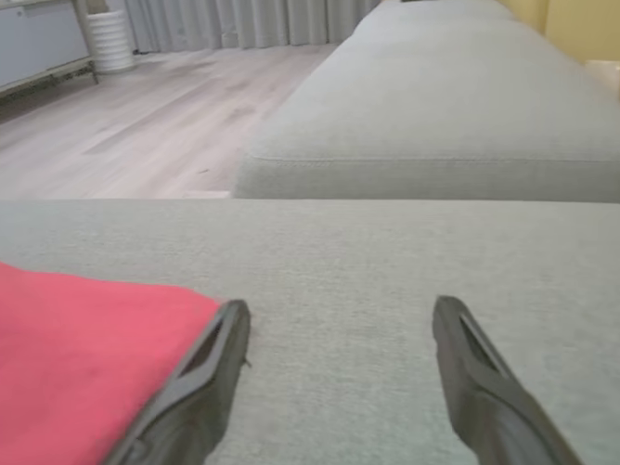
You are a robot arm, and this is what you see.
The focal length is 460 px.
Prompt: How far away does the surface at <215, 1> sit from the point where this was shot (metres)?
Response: Approx. 3.665 m.

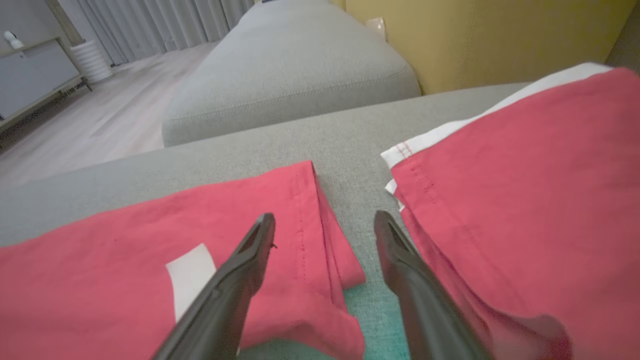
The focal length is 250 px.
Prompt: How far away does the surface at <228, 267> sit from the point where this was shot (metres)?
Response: Approx. 0.079 m.

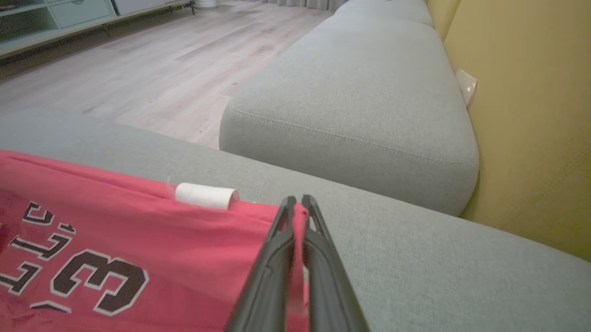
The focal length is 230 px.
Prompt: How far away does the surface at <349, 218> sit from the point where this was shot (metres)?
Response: Approx. 0.258 m.

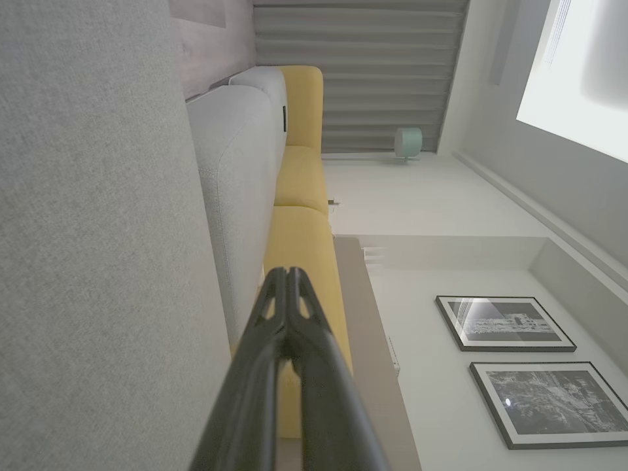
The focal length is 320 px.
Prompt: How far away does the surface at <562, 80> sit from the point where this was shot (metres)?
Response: Approx. 2.546 m.

